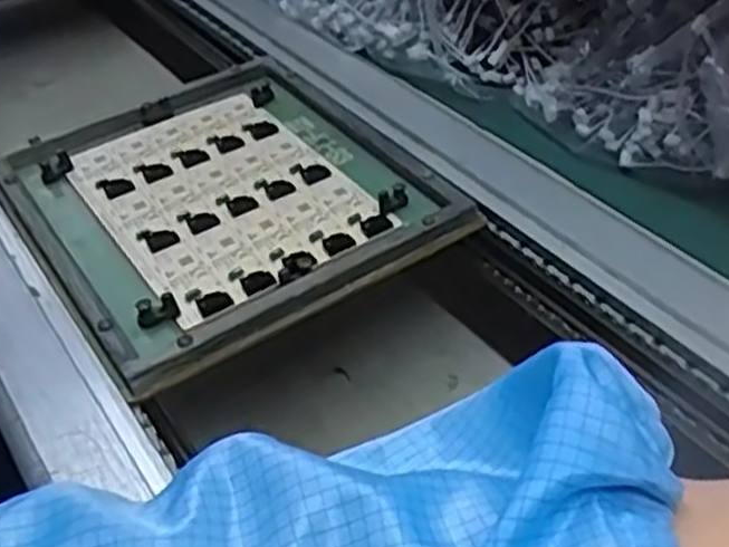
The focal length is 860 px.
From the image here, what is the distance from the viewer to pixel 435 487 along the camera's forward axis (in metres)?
0.26

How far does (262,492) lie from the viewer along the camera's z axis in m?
0.26

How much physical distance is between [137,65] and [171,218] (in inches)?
19.14

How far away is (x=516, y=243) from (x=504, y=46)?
187 millimetres

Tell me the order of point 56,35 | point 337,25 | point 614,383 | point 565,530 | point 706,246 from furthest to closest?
point 56,35
point 337,25
point 706,246
point 614,383
point 565,530

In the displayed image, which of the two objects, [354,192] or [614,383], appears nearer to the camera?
[614,383]

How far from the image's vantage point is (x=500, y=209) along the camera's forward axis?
1.555 ft

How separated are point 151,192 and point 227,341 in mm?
149

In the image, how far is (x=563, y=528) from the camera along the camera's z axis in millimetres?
223

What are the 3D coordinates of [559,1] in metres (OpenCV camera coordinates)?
(0.134, -0.187, 0.581)

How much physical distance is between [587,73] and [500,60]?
0.07 meters

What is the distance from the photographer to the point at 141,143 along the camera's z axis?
57.5cm

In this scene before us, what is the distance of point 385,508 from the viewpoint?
0.792 ft

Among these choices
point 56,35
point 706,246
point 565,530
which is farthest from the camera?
point 56,35

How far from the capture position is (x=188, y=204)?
0.51m

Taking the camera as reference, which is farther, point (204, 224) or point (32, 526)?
point (204, 224)

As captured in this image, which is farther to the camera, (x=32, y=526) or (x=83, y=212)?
(x=83, y=212)

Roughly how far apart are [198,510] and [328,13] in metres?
0.47

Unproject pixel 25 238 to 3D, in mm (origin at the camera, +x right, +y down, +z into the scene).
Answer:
(-188, -20, 503)

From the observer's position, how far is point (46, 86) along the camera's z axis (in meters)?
0.90

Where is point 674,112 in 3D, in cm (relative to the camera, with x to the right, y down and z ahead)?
(17.5, -9.1, 47.1)

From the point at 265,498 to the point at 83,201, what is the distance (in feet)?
1.07

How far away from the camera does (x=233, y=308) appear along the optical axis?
0.44 meters
